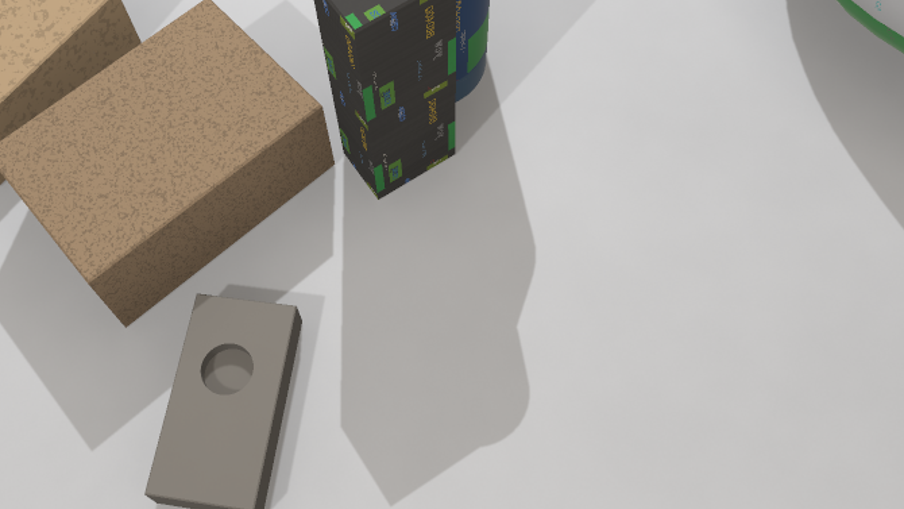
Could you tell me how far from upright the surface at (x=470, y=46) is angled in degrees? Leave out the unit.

0

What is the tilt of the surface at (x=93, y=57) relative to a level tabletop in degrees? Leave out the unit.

90

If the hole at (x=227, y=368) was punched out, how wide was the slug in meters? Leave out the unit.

0.018

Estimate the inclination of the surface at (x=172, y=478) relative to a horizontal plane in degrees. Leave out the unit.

0

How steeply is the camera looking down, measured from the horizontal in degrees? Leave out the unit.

65

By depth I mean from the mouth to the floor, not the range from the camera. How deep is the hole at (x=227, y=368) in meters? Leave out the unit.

0.006

